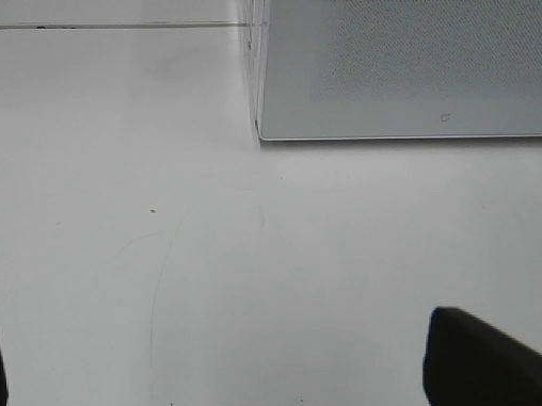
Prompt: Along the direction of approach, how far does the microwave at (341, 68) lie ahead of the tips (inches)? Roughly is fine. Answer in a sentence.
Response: Only counting the approach direction, the microwave at (341, 68) is forward of the fingertip plane by 15 in.

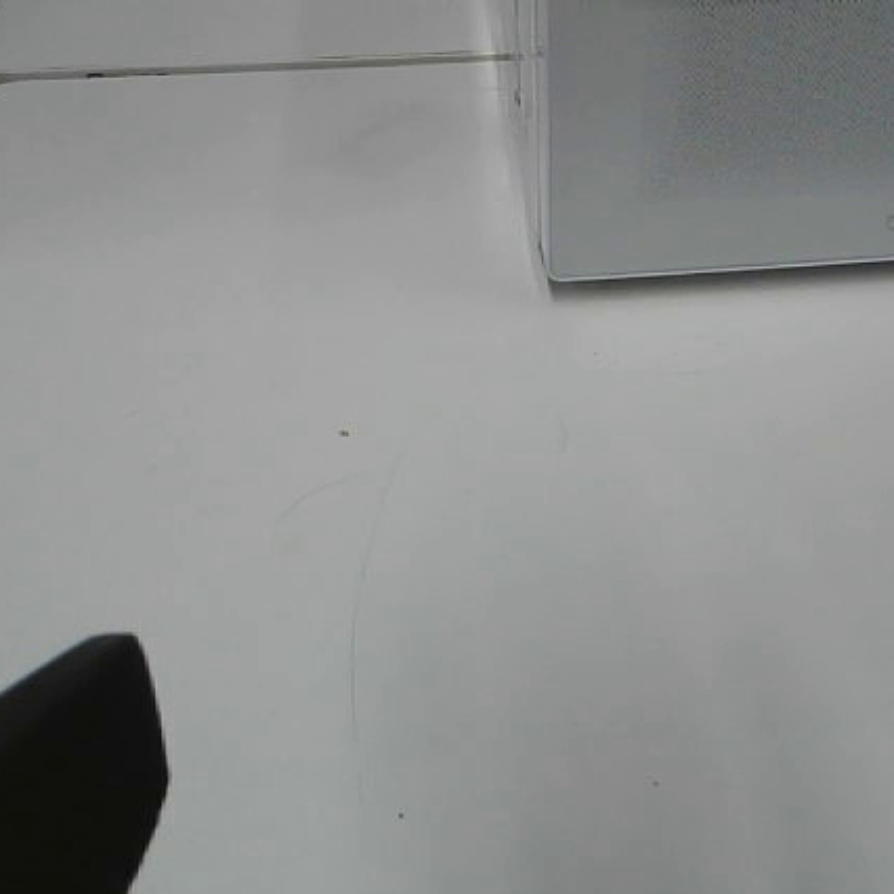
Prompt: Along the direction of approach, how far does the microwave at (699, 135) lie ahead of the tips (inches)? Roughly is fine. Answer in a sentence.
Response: Only counting the approach direction, the microwave at (699, 135) is forward of the fingertip plane by 15 in.

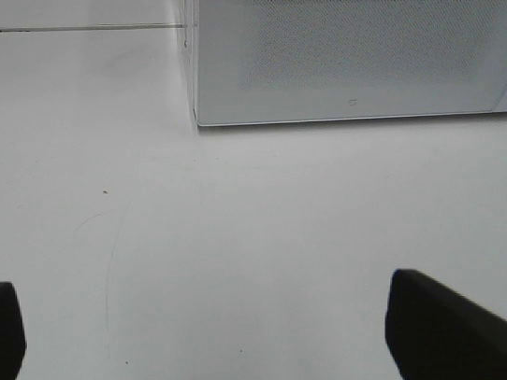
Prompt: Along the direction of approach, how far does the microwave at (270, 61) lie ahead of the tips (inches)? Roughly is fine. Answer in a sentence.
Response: Only counting the approach direction, the microwave at (270, 61) is forward of the fingertip plane by 15 in.

